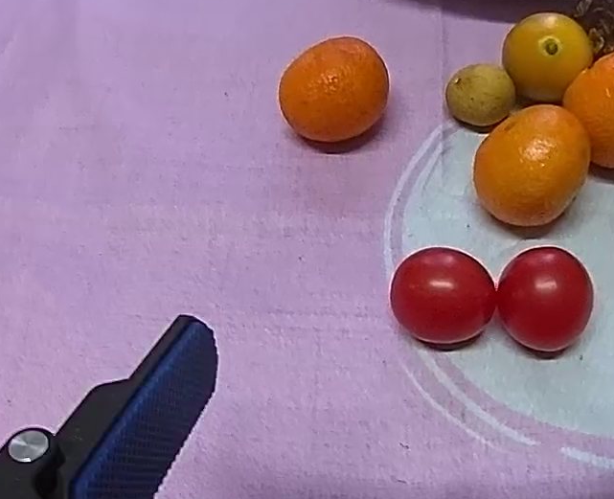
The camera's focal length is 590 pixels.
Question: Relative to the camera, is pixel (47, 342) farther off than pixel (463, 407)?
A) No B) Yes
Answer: B

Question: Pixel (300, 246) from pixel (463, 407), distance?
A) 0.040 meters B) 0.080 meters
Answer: B

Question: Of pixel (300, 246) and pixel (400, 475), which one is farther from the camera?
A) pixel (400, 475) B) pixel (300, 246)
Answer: B

